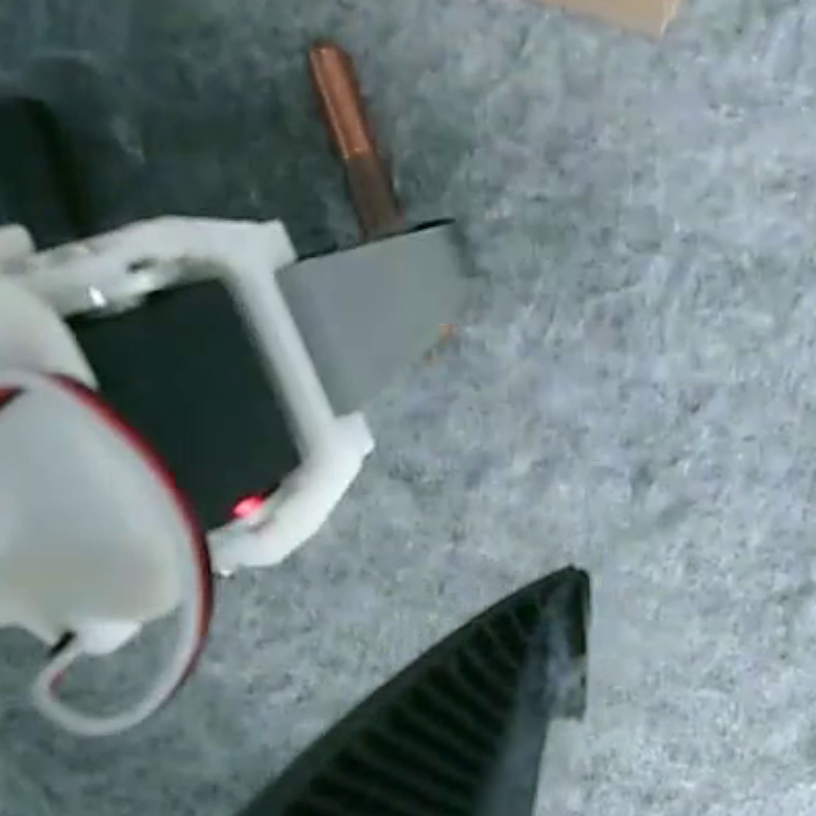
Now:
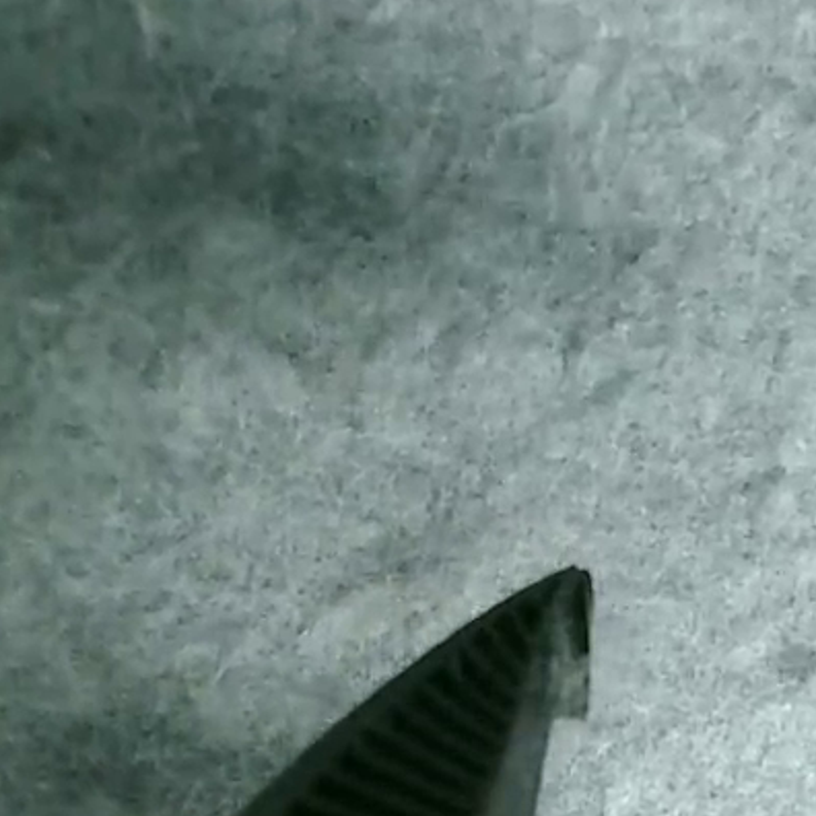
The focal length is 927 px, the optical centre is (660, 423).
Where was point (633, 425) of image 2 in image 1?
[690, 545]
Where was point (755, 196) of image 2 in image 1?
[797, 361]
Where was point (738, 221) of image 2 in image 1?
[782, 380]
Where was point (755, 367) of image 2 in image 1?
[793, 499]
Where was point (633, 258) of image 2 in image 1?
[695, 408]
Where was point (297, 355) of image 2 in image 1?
[412, 480]
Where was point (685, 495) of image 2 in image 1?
[731, 604]
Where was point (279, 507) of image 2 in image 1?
[389, 606]
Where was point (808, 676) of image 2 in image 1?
out of view
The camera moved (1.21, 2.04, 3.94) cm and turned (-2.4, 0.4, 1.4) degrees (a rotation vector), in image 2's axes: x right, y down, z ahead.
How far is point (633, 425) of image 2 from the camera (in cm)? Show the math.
In image 1: (690, 545)
Lens distortion: small
With the camera's turn undone = (690, 545) rotated by (2.4, -0.4, -1.4) degrees = (686, 505)
Shift in y = 505 − 425 = 80 px
Pixels from centre = 505 − 423 = 82 px
Depth = (focal length × move down − pixels from centre × move ahead) ÷ shift = (927 × 2.04 − 82 × 3.94) ÷ 80 = (1891.08 − 323.08) ÷ 80 = 1568 ÷ 80 = 19.6 cm
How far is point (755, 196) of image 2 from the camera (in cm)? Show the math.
In image 1: (797, 361)
Lens distortion: small
With the camera's turn undone = (797, 361) rotated by (2.4, -0.4, -1.4) degrees = (789, 319)
Shift in y = 319 − 196 = 123 px
Pixels from centre = 319 − 423 = -104 px
Depth = (focal length × move down − pixels from centre × move ahead) ÷ shift = (927 × 2.04 − (-104) × 3.94) ÷ 123 = (1891.08 − (-409.76)) ÷ 123 = 2300.84 ÷ 123 = 18.7 cm
